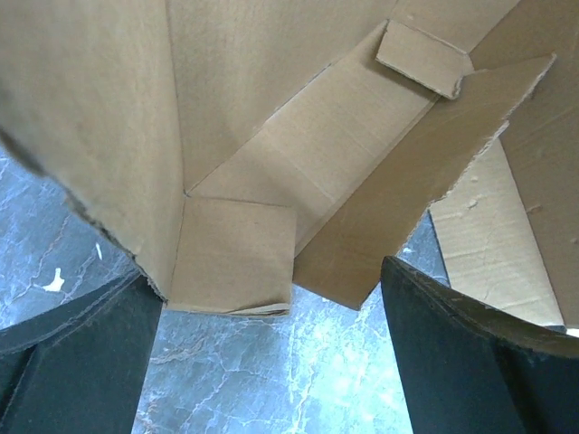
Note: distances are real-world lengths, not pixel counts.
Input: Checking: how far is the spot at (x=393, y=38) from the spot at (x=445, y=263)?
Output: Measured in 3D, the distance from the spot at (x=393, y=38) to the spot at (x=445, y=263) is 13.4 cm.
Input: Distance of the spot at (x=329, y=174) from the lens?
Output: The camera sees the spot at (x=329, y=174) at a depth of 20.7 cm.
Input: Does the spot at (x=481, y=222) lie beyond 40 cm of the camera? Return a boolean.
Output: False
